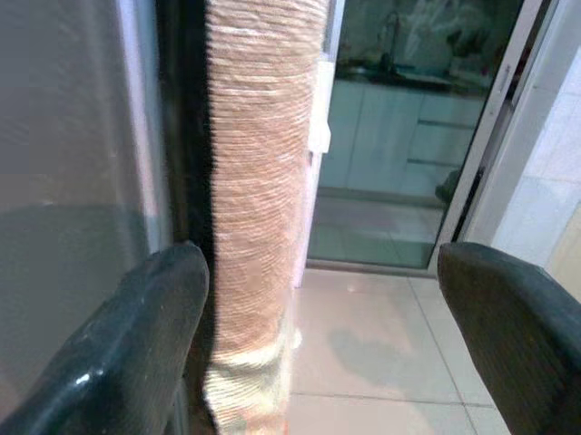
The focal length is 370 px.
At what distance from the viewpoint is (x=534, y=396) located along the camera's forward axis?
64 mm

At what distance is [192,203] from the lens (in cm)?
10.0

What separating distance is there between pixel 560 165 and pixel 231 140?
122.2 cm

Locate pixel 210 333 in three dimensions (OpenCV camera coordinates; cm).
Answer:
(-3.1, 4.2, 13.4)

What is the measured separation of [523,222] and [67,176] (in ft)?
4.132

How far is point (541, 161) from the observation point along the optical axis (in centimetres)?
103.3

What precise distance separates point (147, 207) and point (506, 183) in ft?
3.944

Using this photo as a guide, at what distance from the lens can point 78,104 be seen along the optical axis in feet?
0.304

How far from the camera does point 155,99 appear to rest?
0.093 meters

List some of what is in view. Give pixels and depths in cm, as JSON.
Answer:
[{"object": "beige woven cloth", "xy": [259, 182], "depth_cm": 10.2}]

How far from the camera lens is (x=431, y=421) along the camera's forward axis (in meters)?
0.929

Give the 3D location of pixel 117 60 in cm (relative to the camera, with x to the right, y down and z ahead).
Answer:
(-4.3, -3.9, 8.9)

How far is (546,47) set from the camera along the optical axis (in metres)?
0.989

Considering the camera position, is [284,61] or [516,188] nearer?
[284,61]

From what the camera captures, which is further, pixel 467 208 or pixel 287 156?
pixel 467 208

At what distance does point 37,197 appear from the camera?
10.3 centimetres

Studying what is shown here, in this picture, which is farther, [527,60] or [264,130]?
[527,60]
